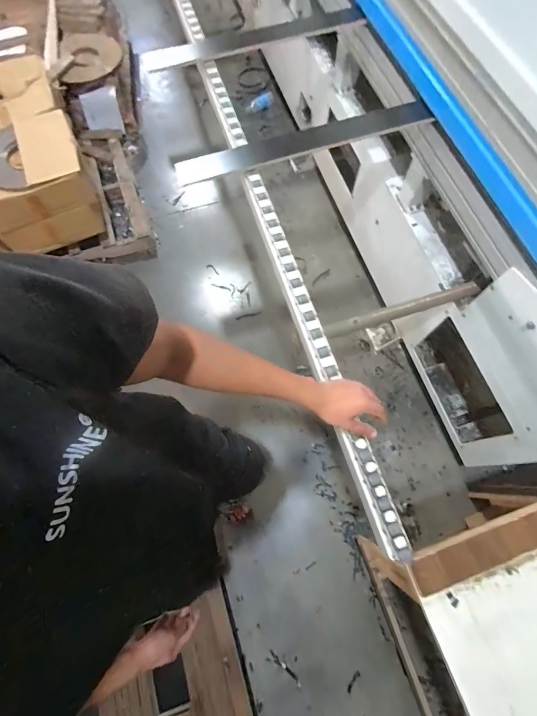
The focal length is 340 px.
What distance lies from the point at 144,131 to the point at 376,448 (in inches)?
91.75

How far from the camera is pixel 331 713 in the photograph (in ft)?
4.112

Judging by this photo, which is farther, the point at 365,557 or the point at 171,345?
the point at 365,557

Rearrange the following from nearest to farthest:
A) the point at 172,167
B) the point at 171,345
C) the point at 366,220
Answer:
the point at 171,345 < the point at 366,220 < the point at 172,167

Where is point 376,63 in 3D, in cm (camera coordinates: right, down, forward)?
(43.0, -116.7, 134.9)

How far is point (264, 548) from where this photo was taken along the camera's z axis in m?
1.450

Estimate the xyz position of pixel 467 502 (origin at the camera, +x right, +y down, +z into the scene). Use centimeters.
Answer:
(80.7, 58.5, 137.9)

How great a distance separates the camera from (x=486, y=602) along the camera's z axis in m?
0.691

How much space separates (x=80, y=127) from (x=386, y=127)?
2130 mm

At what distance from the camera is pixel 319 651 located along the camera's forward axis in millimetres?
1330

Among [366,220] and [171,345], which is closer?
[171,345]

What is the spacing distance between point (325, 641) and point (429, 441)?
923mm

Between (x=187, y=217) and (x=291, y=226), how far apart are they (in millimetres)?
638

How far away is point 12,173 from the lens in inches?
60.46

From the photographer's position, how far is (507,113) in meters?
0.792

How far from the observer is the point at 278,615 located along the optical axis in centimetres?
136.8

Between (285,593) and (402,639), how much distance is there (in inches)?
17.98

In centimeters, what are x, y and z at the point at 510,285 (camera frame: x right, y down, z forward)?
(67.0, -20.0, 94.2)

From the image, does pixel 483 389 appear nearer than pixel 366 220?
Yes

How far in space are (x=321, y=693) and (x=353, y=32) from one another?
246.3cm

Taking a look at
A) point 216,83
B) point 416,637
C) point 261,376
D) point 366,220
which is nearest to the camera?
point 261,376

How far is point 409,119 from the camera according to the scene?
990 mm

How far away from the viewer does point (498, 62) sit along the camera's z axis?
747mm
